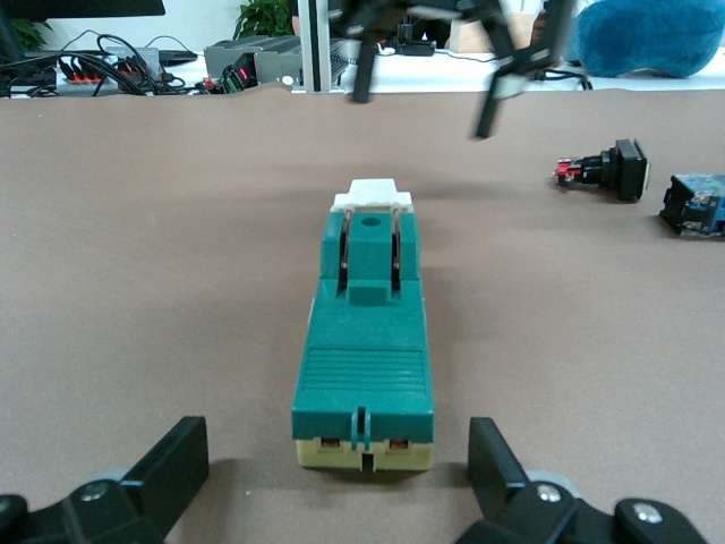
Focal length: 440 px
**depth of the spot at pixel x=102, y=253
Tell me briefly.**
Maybe 26.8 cm.

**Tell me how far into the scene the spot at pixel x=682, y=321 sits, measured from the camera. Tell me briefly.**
20.9 cm from the camera.

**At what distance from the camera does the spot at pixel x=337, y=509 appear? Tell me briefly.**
About 13.4 cm from the camera.

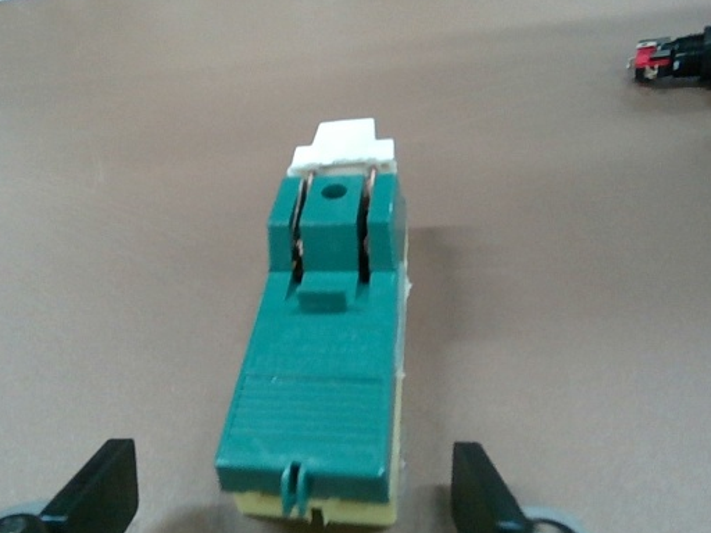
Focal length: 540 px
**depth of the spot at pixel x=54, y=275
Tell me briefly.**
Maybe 23.7 cm.

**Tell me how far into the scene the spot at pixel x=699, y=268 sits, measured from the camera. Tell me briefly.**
20.3 cm from the camera.

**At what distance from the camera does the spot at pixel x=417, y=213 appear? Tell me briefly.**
About 24.5 cm from the camera.

